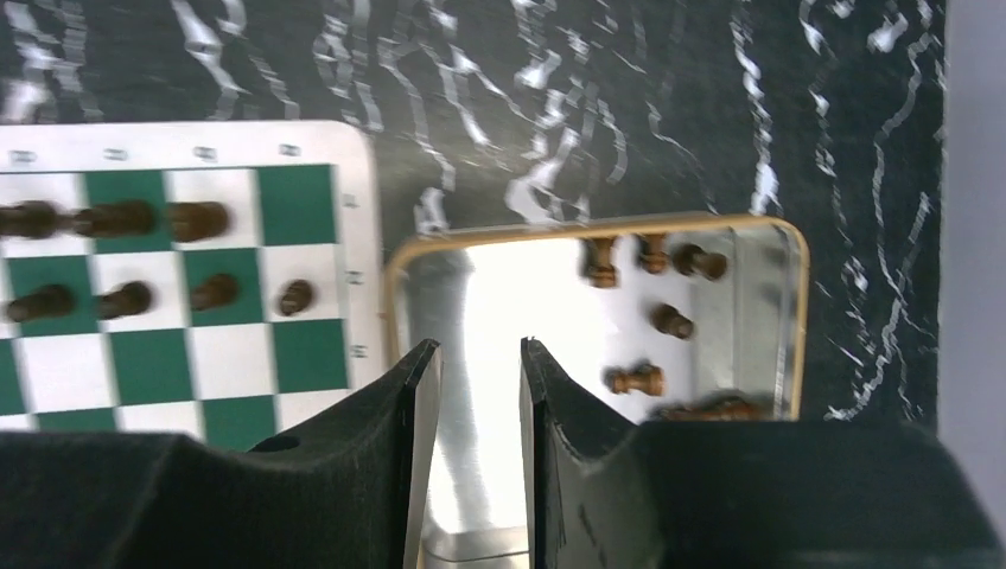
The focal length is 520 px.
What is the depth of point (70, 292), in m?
0.23
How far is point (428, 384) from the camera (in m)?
0.13
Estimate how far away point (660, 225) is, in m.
0.25
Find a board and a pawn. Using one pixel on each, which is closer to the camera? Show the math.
Board: at (221, 373), depth ≈ 25.0 cm
Pawn: at (127, 301), depth ≈ 22.5 cm
Depths: 22.5 < 25.0
Closer: pawn
